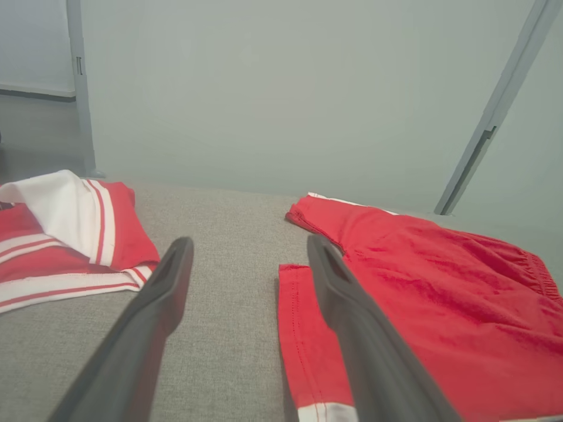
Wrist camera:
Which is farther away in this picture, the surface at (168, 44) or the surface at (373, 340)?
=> the surface at (168, 44)
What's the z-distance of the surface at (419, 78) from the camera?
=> approx. 26.0 inches
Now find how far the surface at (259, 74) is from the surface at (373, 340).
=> approx. 24.2 inches
